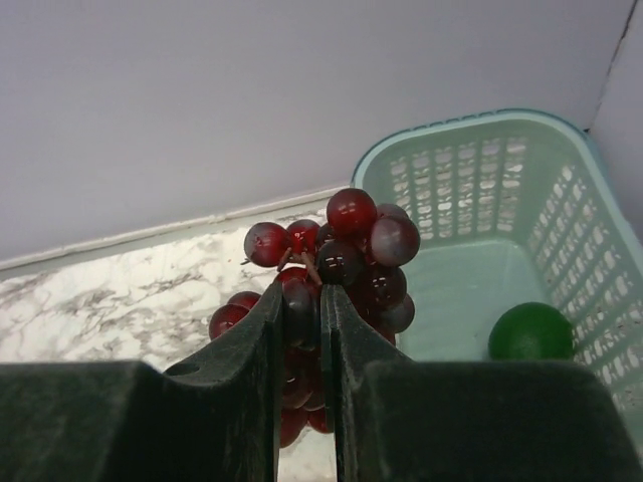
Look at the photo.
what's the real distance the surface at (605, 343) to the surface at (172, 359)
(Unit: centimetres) My estimate is 46.4 cm.
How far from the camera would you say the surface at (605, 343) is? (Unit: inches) About 12.2 in from the camera.
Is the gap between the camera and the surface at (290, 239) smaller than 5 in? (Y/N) N
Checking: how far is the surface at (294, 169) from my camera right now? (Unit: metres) Looks like 0.563 m.
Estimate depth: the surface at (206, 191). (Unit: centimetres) Its depth is about 58.7 cm.
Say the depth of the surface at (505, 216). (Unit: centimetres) The camera is 43.7 cm from the surface at (505, 216).
